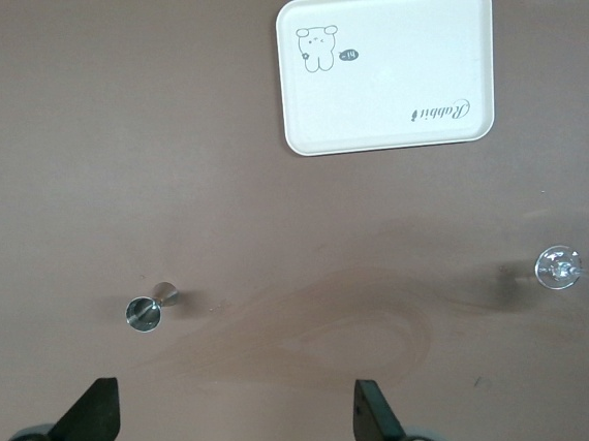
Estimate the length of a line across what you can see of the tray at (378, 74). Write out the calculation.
Physical size ≈ 31.0 cm
Edges: (280, 78), (492, 73)
Apparent size = √((492 - 280)² + (78 - 73)²) = 212 px
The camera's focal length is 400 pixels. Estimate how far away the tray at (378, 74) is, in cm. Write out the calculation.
Depth = focal length × physical size / apparent size = 400 × 31.0 / 212 = 58.5 cm
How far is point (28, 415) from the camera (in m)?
0.669
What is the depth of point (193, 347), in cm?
64.9
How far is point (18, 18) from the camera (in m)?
0.587
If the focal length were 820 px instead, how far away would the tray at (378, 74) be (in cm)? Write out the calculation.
Depth = focal length × physical size / apparent size = 820 × 31.0 / 212 = 119.9 cm
